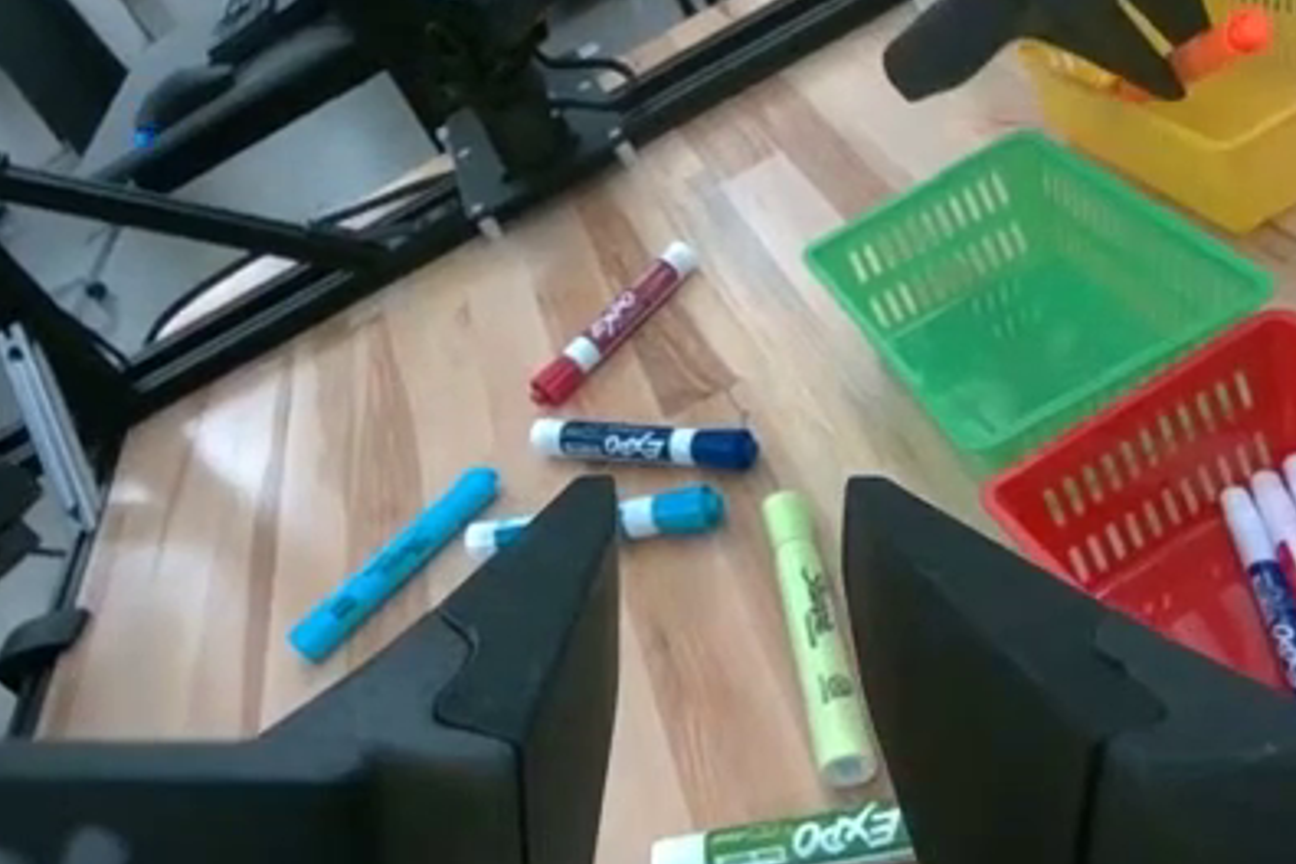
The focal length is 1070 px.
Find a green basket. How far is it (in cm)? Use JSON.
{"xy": [1022, 279], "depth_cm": 46.9}
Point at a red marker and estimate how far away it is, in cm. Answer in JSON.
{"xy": [643, 296], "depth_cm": 57.6}
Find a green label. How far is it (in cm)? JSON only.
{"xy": [839, 842], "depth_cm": 30.4}
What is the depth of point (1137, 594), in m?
0.336
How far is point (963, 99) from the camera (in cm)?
60.7
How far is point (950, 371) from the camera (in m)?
0.446
